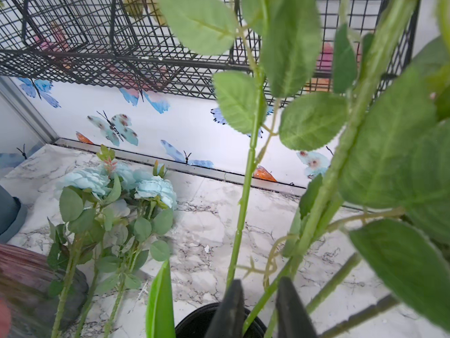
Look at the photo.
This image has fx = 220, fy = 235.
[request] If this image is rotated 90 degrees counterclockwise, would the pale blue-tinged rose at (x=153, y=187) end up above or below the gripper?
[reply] below
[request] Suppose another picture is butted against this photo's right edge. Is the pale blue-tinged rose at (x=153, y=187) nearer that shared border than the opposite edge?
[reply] no
